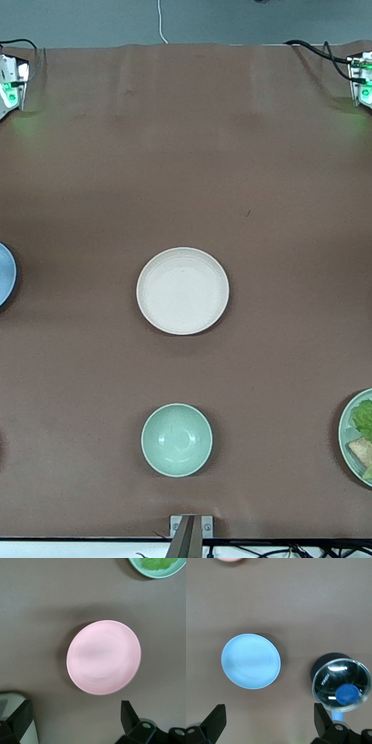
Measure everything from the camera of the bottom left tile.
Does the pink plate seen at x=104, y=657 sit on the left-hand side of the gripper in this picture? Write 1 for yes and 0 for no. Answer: 0
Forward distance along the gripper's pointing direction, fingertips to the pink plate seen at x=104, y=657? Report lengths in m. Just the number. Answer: 0.251
